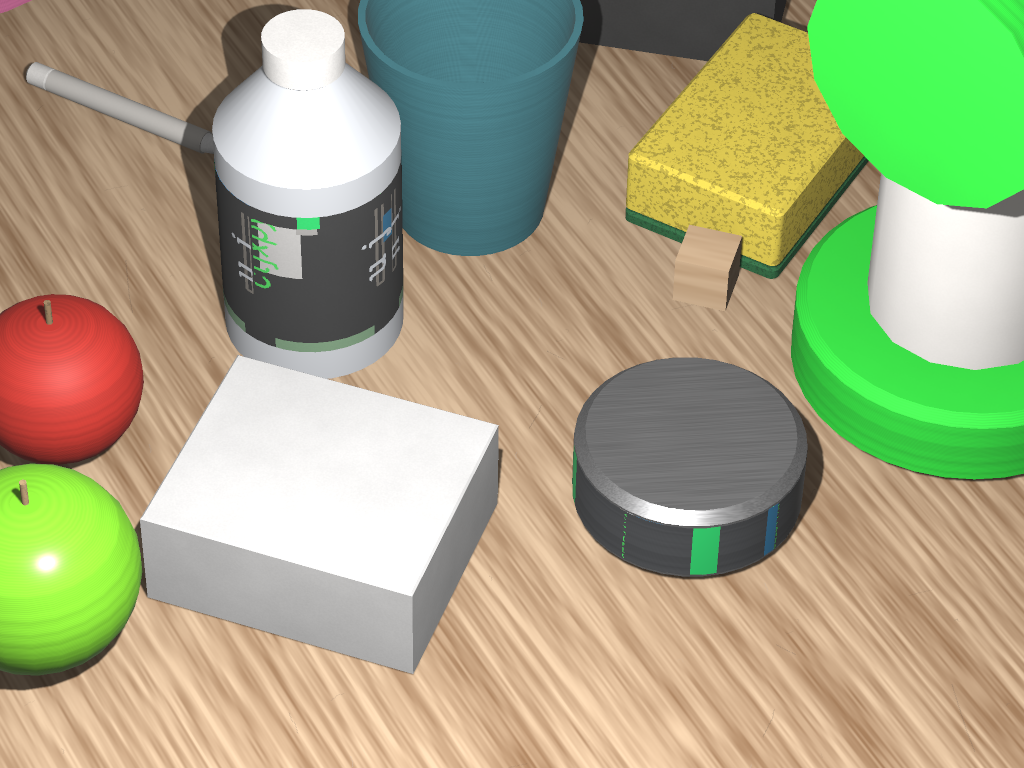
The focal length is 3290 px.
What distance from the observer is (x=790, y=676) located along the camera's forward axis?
3.809 ft

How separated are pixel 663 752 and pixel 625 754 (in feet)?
0.043

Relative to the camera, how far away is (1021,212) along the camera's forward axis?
1.166 m

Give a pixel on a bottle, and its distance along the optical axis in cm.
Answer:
(310, 205), 119.6 cm

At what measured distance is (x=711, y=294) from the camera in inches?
50.62

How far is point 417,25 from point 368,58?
0.053 metres

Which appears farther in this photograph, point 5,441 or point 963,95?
point 5,441

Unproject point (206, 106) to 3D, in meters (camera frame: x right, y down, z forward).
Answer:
(-0.127, -0.116, 1.372)

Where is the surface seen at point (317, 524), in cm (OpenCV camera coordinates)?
(-6.8, 4.9, 115.0)

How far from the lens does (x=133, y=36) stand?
140.3 centimetres

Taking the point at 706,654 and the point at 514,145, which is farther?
the point at 514,145

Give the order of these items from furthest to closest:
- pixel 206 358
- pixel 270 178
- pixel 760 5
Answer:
pixel 760 5 > pixel 206 358 > pixel 270 178

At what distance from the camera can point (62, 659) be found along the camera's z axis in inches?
44.41

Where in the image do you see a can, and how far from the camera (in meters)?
(688, 466), 1.183 meters

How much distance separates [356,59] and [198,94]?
69mm

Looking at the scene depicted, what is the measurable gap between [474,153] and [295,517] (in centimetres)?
18.4

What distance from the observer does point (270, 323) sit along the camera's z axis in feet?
4.079

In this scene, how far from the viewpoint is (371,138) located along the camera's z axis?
3.934 feet

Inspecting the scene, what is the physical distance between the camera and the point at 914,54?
43.79 inches
